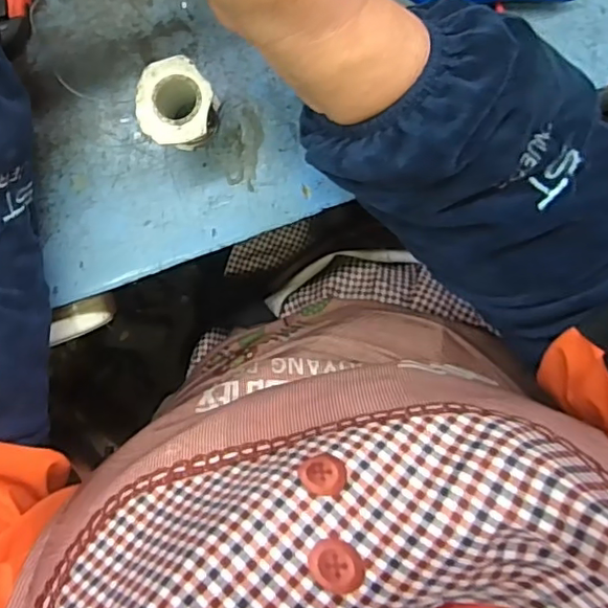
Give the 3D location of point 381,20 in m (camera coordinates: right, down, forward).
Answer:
(0.032, -0.113, 0.227)

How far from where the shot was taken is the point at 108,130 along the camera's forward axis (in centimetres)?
33.5

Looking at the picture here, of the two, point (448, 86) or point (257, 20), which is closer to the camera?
point (257, 20)

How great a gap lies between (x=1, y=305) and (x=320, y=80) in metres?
0.190

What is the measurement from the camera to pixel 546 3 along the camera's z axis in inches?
13.49

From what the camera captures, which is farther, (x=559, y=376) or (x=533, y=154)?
(x=559, y=376)

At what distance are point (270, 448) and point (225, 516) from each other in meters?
0.042

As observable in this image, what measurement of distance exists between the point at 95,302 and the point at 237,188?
0.128 m

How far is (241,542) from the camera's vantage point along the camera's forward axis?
222 millimetres

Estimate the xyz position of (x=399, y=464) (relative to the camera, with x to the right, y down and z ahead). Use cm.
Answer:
(3.1, 5.3, 24.8)

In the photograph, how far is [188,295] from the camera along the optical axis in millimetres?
1144

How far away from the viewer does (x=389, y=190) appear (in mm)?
274

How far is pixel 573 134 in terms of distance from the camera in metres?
0.274

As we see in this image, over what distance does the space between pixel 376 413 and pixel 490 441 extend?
42 mm

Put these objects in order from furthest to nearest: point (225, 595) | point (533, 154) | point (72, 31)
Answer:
point (72, 31), point (533, 154), point (225, 595)

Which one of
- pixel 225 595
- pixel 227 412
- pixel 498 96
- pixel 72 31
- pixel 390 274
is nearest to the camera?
pixel 225 595

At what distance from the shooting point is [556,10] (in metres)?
0.344

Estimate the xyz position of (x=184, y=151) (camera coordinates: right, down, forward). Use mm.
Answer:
(-71, -91, 340)

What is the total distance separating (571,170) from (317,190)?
0.418 ft

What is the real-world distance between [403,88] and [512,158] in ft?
0.179

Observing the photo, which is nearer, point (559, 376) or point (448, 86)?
point (448, 86)

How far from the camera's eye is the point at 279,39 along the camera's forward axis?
0.219 meters

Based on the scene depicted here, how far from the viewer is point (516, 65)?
0.793ft
